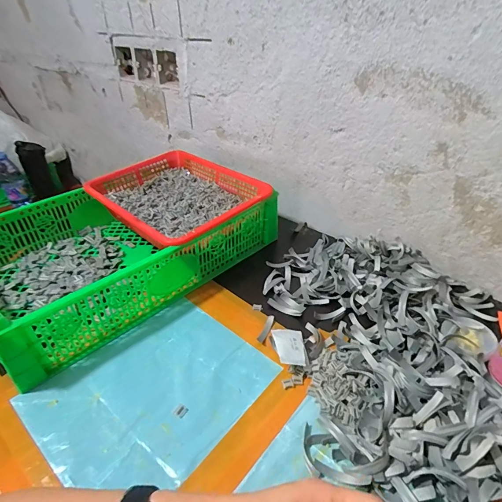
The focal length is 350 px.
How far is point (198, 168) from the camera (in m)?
0.612
